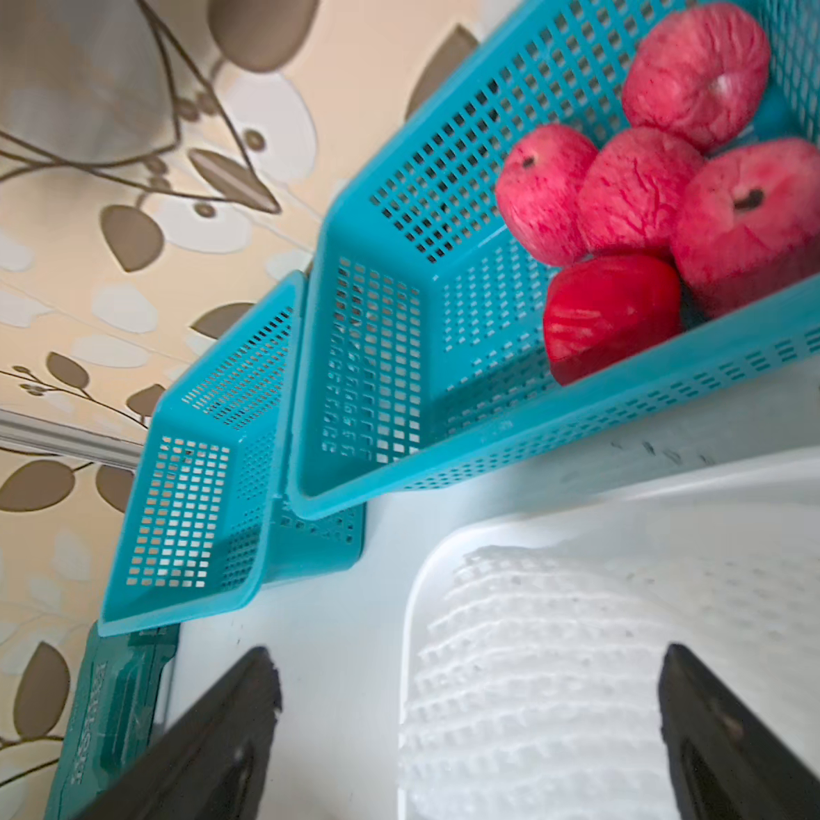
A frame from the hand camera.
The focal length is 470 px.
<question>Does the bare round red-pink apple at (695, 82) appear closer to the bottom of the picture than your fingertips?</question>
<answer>No.</answer>
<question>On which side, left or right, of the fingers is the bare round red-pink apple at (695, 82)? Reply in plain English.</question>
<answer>Right.</answer>
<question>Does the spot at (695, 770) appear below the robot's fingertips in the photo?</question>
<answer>Yes.</answer>
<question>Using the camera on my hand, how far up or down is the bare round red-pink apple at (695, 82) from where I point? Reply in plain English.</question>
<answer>About 0.122 meters up.</answer>
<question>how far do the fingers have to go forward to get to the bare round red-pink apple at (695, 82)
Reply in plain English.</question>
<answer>I'd say 0.227 meters.</answer>
